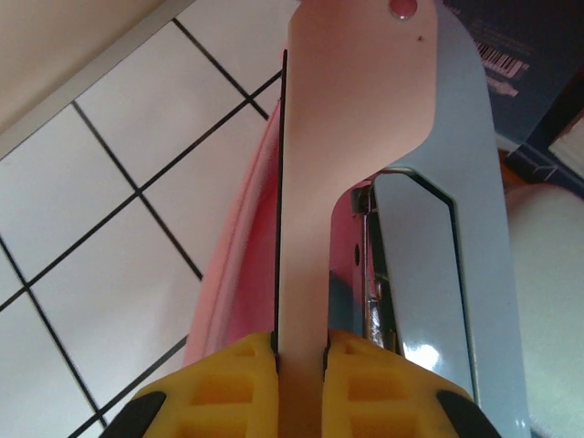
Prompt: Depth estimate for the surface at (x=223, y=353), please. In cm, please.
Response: 7.9 centimeters

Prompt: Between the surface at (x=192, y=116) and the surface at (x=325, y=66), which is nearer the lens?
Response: the surface at (x=325, y=66)

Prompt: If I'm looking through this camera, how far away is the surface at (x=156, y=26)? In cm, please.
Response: 27.6 centimeters

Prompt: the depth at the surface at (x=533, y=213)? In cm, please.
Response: 13.1 centimeters

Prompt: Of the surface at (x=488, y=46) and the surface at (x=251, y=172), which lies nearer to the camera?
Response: the surface at (x=488, y=46)

